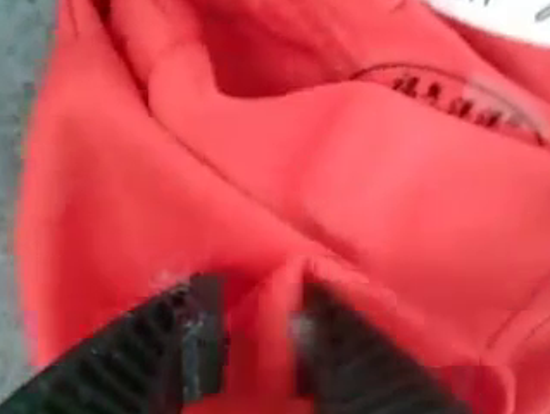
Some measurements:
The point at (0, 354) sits 17 cm from the camera.
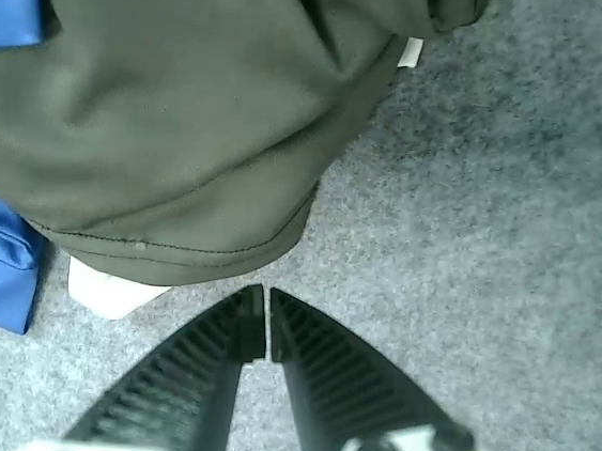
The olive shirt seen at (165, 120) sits 15 cm from the camera.
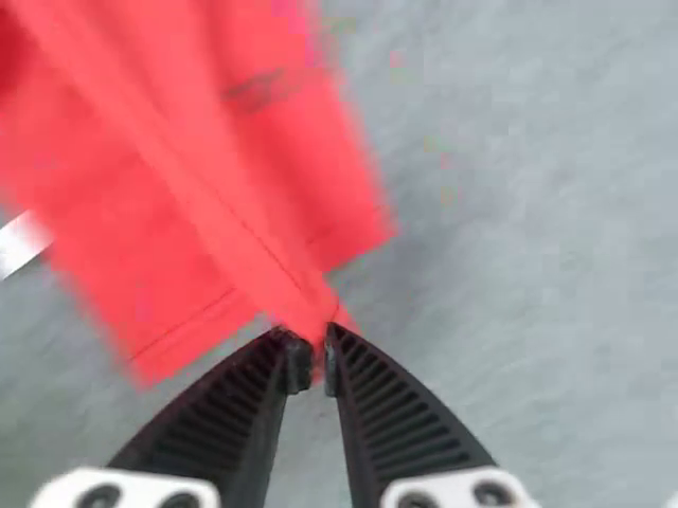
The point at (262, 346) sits 12 cm from the camera.
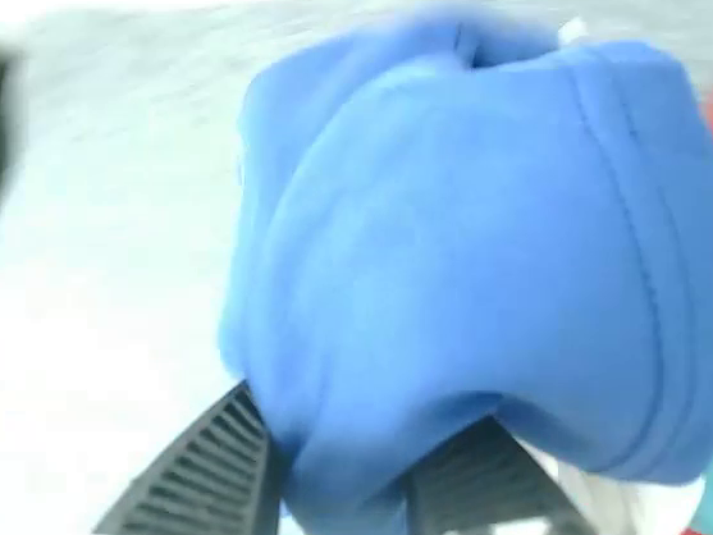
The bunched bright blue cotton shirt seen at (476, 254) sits 8 cm from the camera.
